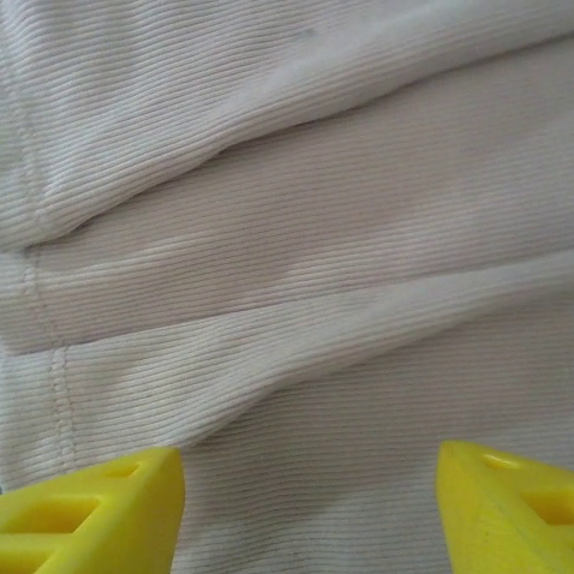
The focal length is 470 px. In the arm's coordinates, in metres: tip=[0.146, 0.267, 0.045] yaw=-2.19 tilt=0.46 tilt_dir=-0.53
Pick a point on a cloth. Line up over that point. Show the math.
Cloth: pixel (448, 258)
Going straight down, the gripper lands at: (314, 423)
Offset right in the picture: about 0.036 m
Offset up in the picture: about 0.042 m
Picture right, in the arm's axes = (cos(yaw), sin(yaw)) = (cos(-2.19), sin(-2.19)) = (-0.580, -0.814)
Picture up, in the arm's axes = (-sin(yaw), cos(yaw)) = (0.814, -0.580)
Move = offset right * picture right + offset up * picture up = 0.036 * (-0.580, -0.814) + 0.042 * (0.814, -0.580) = (0.013, -0.054) m
New position = tip + move = (0.146, 0.267) + (0.013, -0.054) = (0.159, 0.213) m
Distance to move = sqrt(0.013^2 + (-0.054)^2) = 0.056 m
Lined up before moving (within 0.02 m)? 0.056 >= 0.02, so no
